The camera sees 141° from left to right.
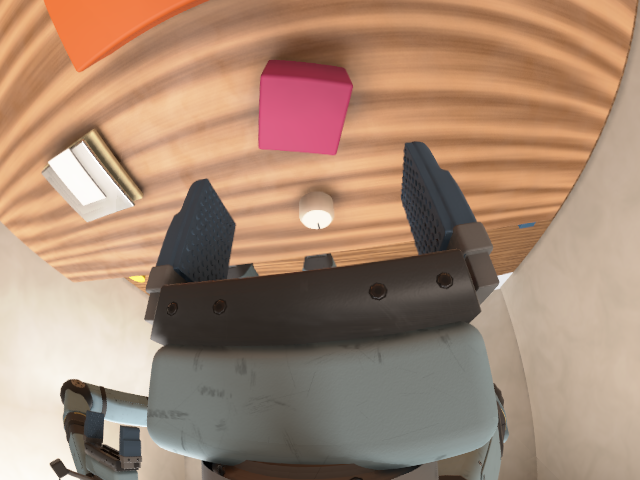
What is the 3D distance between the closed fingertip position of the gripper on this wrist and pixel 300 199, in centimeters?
20.4

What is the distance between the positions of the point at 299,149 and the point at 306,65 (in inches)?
2.96

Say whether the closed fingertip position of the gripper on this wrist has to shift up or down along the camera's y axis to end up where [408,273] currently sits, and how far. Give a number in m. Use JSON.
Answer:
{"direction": "down", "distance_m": 0.036}

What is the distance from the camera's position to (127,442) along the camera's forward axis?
23.1 cm

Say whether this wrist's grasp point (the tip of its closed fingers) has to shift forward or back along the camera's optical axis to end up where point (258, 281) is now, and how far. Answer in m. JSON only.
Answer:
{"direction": "back", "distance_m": 0.058}

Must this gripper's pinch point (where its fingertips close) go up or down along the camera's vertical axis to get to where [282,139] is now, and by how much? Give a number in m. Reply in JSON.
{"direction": "up", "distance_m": 0.058}

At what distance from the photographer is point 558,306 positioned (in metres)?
1.609

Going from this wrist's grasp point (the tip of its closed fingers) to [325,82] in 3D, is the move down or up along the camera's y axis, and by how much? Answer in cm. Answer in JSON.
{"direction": "up", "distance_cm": 8.9}

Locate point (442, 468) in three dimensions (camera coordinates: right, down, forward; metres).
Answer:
(0.063, 0.117, 0.086)

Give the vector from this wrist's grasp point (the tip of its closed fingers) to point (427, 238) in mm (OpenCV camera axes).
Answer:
(48, 26, -31)

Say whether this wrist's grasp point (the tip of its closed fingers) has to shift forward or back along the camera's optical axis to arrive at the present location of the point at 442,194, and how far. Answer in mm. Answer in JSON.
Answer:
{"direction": "back", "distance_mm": 43}

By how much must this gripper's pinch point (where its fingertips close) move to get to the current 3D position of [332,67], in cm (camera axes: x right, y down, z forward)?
(1.6, -12.2, 6.3)

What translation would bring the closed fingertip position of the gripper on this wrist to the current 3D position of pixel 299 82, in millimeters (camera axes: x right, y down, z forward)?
(-9, -88, 38)

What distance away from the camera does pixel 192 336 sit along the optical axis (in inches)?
2.50

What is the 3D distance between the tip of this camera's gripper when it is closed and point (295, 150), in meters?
0.103

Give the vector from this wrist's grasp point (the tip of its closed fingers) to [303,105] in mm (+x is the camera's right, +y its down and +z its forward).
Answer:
(-7, -77, 54)

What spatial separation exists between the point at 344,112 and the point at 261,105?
0.065 m

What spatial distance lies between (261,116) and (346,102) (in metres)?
0.068

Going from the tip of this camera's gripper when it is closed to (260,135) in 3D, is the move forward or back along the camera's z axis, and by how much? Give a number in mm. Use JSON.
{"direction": "forward", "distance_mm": 74}

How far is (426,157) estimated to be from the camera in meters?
0.099
